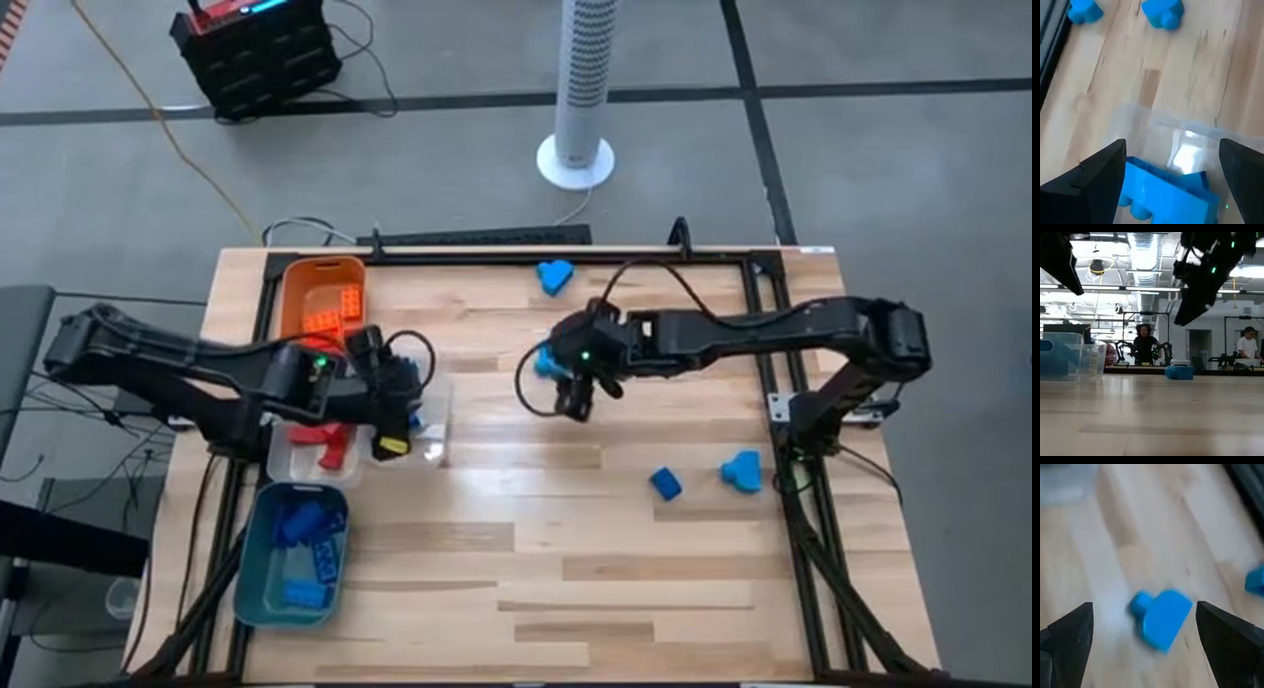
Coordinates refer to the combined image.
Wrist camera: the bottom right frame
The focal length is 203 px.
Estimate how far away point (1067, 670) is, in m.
0.072
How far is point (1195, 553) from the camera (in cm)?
27.6
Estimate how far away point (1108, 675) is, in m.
0.215
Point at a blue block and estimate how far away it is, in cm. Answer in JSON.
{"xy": [1161, 616], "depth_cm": 21.4}
